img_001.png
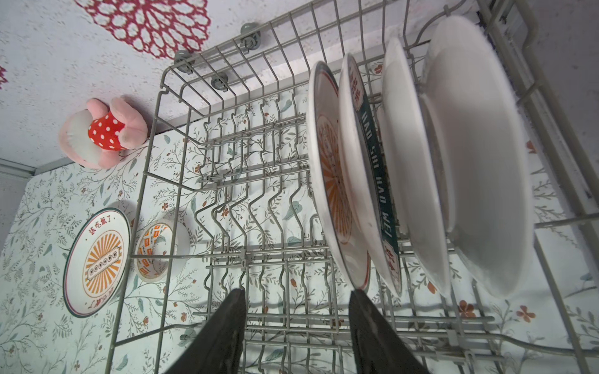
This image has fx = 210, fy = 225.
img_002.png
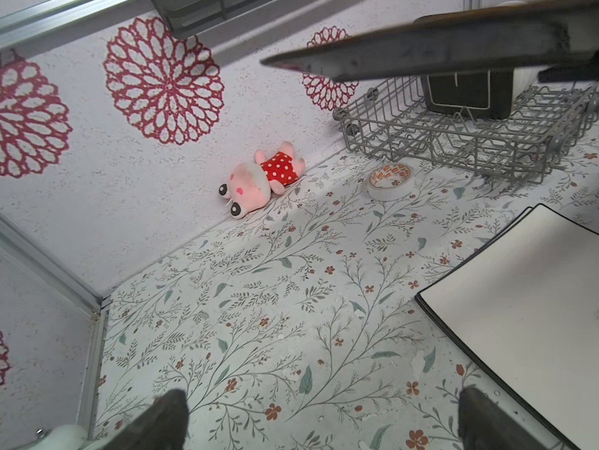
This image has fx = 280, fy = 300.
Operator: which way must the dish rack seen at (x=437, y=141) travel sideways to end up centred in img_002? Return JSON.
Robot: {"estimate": "left"}
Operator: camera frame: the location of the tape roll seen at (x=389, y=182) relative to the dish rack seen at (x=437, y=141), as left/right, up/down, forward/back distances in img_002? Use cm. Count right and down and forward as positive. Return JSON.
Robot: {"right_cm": -10.9, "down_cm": 8.7, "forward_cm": -3.4}
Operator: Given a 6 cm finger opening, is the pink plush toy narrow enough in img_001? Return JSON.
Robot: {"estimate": false}
